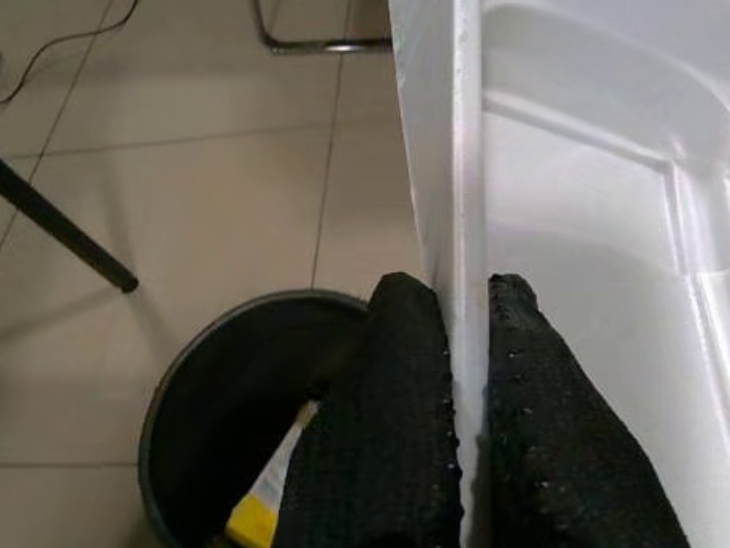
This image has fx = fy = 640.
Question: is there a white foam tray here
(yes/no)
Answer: Yes.

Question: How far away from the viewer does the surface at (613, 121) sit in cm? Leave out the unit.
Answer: 16.1

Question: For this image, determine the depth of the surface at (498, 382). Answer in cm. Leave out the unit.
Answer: 6.8

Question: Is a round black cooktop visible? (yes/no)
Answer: No.

